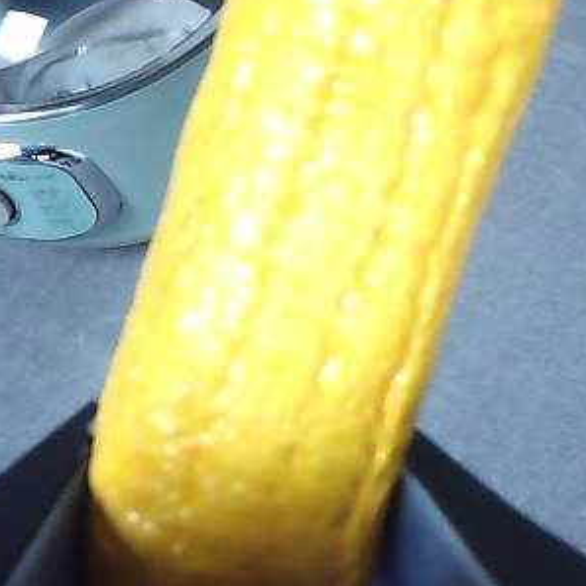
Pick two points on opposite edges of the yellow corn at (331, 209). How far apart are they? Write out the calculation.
Real size ≈ 3.5 cm
Opposite edges: (175, 162), (469, 251)
Size in the image = sqrt((469 - 175)^2 + (251 - 162)^2) = 307 px
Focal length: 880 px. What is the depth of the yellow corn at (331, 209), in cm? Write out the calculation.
Distance = focal length * real size / size in the image = 880 * 3.5 / 307 = 10.0 cm
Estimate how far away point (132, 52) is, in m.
0.519
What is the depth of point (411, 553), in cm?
8.9
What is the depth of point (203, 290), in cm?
9.6
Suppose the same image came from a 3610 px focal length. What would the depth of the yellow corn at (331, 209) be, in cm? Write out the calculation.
Distance = focal length * real size / size in the image = 3610 * 3.5 / 307 = 41.2 cm
